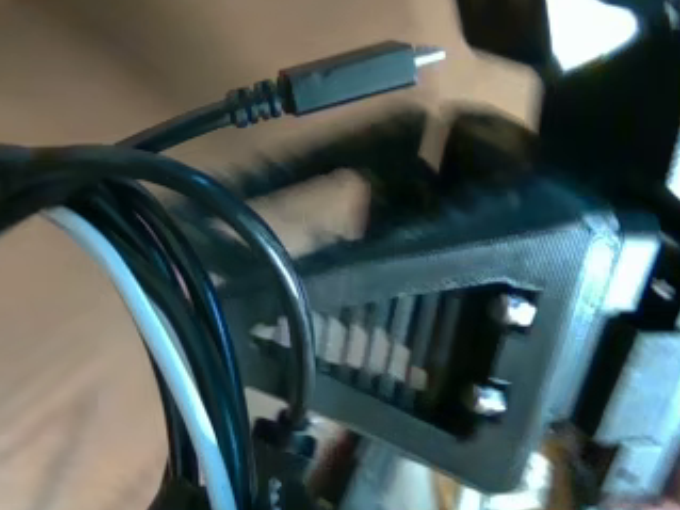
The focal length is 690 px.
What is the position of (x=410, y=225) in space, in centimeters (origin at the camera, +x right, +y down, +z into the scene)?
(1.3, -0.6, 13.6)

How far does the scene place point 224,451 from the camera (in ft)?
0.291

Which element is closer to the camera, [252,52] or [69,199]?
[69,199]

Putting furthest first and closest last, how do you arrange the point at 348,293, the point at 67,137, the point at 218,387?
the point at 67,137
the point at 348,293
the point at 218,387

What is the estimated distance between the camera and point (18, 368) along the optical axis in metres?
0.301

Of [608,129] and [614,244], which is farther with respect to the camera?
[608,129]

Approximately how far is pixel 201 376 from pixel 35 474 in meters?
0.261

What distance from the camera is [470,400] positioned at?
5.68 inches

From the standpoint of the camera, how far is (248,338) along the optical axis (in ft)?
0.428

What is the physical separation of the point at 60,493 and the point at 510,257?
0.273 m

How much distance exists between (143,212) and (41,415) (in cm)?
25.7

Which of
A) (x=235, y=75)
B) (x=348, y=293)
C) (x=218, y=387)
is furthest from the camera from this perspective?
(x=235, y=75)

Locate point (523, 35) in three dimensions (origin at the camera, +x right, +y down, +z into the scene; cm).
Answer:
(3.8, -4.6, 15.4)

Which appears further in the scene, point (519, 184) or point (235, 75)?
point (235, 75)

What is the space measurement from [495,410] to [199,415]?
75 millimetres

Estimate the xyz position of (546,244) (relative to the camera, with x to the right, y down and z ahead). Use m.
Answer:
(0.037, -0.002, 0.132)

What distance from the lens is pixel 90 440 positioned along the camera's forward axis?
336mm

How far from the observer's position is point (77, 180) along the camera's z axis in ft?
0.299

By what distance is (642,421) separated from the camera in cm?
15.5

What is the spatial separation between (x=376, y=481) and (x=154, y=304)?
48.6 centimetres

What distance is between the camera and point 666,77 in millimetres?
163

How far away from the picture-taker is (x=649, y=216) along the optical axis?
14.4 cm
